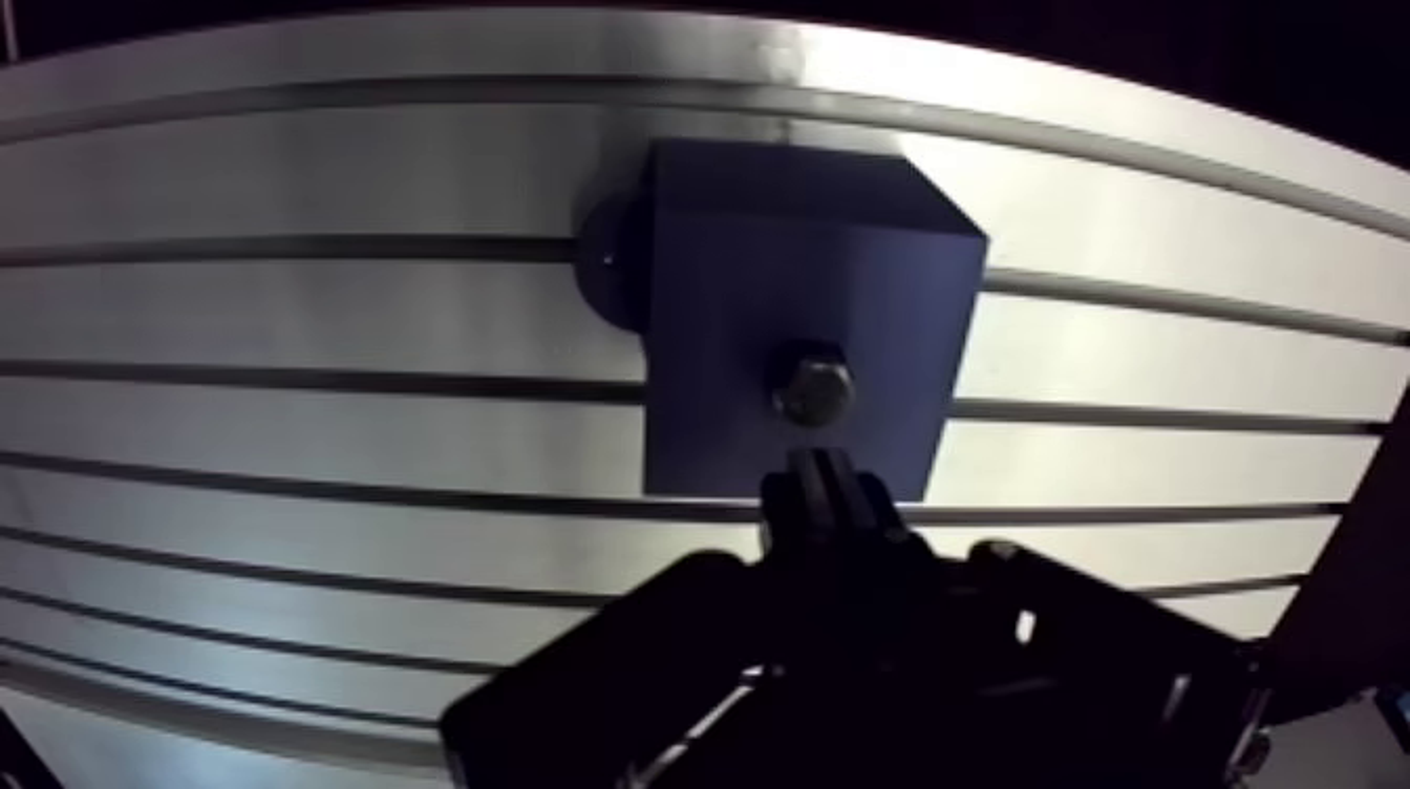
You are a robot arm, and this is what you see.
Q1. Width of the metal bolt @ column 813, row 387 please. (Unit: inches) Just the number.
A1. 0.7

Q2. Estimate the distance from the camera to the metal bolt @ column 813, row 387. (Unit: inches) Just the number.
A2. 6.9

